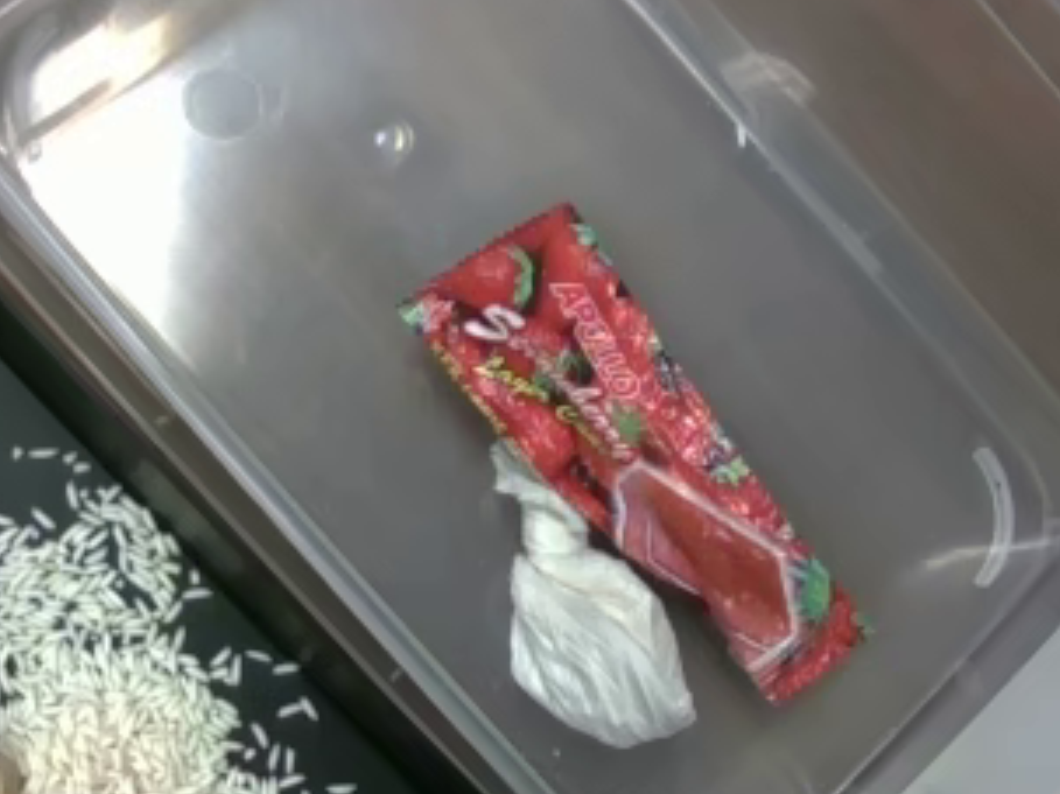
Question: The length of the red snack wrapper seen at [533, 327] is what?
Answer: It's 14 centimetres long.

